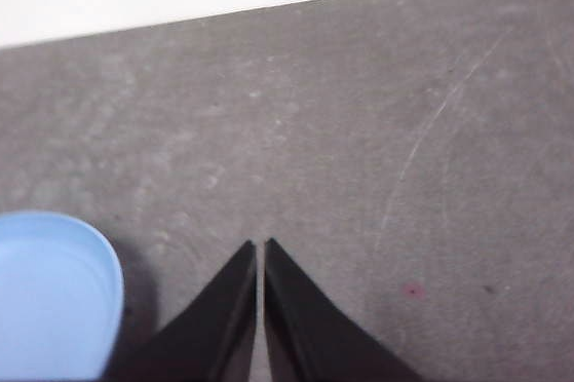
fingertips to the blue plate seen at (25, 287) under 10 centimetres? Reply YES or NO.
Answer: NO.
